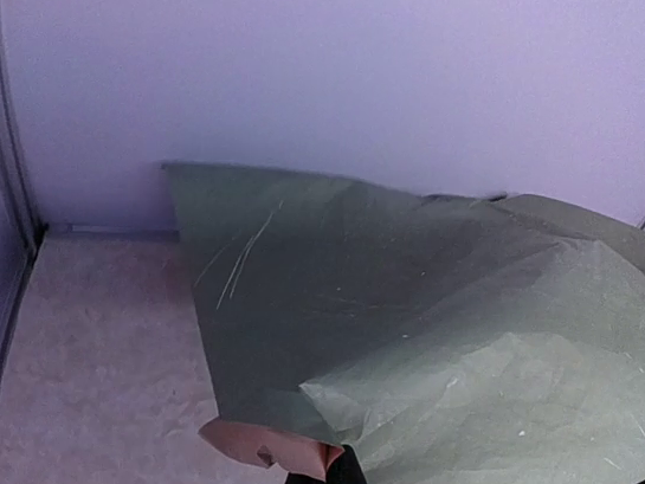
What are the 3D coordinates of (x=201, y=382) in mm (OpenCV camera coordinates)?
(-126, 146, 407)

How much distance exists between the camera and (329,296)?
0.27 m

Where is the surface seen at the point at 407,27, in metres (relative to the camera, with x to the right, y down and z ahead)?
(0.093, -0.235, 0.412)

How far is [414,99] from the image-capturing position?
1.573 feet

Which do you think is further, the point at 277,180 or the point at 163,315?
the point at 277,180

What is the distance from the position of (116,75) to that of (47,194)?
20.4 cm

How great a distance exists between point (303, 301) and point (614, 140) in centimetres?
63.4

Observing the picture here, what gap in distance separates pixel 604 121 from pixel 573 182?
12.7 centimetres

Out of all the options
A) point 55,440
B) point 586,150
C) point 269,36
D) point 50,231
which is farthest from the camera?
point 586,150

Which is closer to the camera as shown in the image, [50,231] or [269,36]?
[269,36]

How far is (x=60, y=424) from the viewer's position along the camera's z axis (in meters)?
0.33

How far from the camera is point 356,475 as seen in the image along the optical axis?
2.98 inches

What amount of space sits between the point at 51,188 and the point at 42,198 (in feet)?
0.08

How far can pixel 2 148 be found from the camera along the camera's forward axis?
1.270 ft

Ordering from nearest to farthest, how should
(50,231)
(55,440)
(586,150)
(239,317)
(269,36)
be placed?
(239,317) < (55,440) < (269,36) < (50,231) < (586,150)

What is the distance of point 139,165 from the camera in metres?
0.48

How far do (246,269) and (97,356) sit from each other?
24.2 cm

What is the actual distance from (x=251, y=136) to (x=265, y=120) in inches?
1.08

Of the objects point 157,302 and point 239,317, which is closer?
point 239,317

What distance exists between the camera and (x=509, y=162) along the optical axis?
57.8 cm

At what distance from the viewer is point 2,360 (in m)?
0.36

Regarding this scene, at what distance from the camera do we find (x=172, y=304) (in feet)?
1.53

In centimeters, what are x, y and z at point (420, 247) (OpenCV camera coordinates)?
(7.8, 0.4, 32.5)
